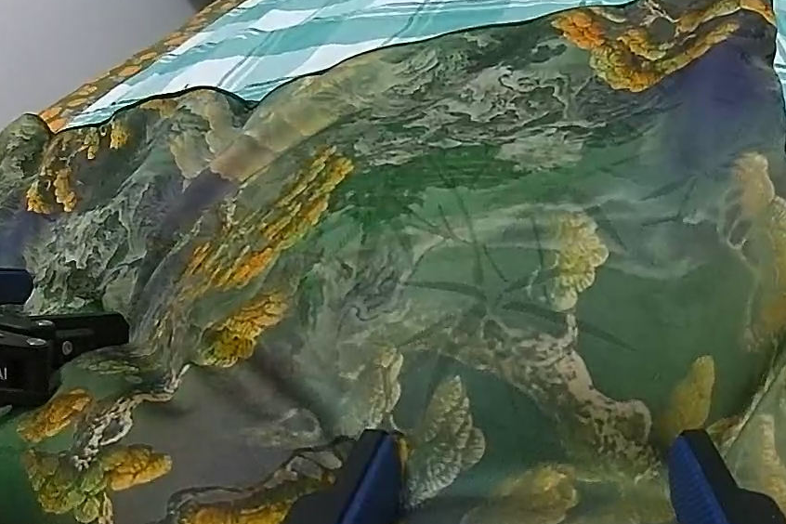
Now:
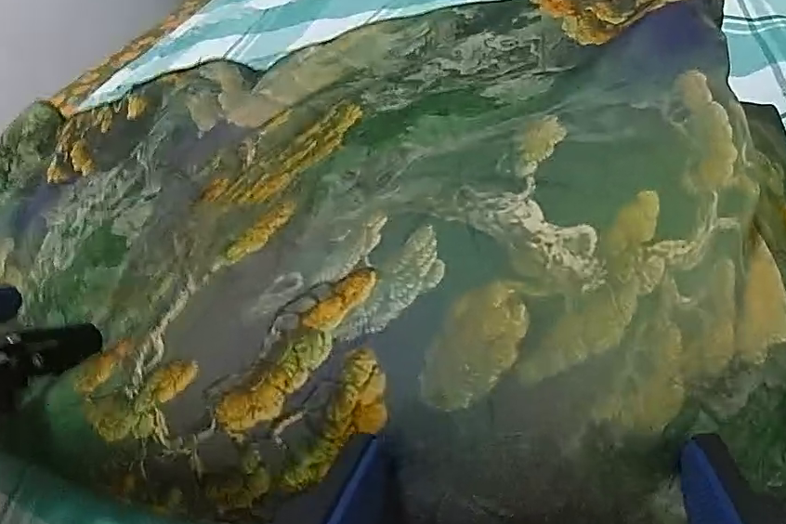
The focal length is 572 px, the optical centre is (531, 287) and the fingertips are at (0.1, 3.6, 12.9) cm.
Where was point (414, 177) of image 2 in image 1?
[424, 289]
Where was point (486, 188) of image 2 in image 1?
[515, 320]
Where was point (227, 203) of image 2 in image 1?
[206, 282]
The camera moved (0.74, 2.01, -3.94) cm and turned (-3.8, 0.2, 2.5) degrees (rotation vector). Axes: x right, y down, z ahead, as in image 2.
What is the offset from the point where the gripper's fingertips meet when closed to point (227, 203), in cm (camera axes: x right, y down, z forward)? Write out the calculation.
In image 1: (206, 282)
Lens distortion: too large to triangulate
Depth by eye ≈ 19.2 cm
Right of the camera ≈ -11.5 cm
Down from the camera ≈ -3.2 cm
Offset = (right, down, depth) − fingertips = (-11.5, -3.2, 19.2) − (0.1, 3.6, 12.9) = (-11.6, -6.8, 6.3) cm
Would closing now pinch that exact spot? no
